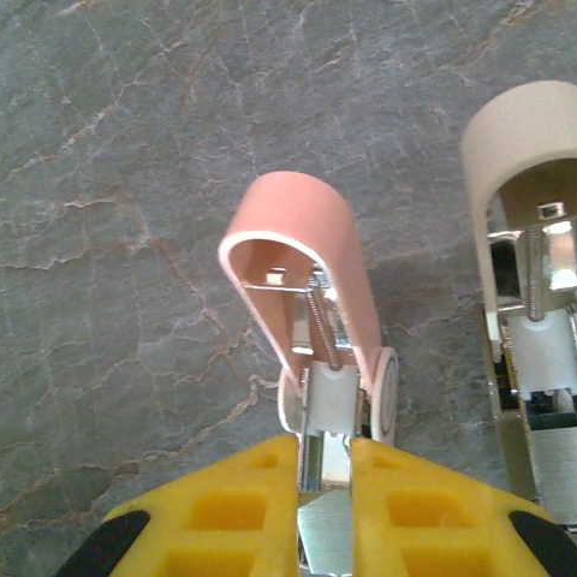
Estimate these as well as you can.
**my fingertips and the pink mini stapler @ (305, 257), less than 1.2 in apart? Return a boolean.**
False

